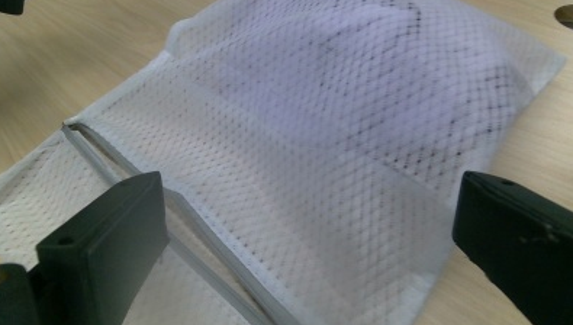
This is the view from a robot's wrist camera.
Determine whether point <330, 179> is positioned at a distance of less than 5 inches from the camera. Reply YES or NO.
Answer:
NO
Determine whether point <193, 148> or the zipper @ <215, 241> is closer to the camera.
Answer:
the zipper @ <215, 241>
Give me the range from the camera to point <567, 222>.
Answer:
2.6 inches
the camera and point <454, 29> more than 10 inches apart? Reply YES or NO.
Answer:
NO
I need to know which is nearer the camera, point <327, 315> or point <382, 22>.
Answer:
point <327, 315>
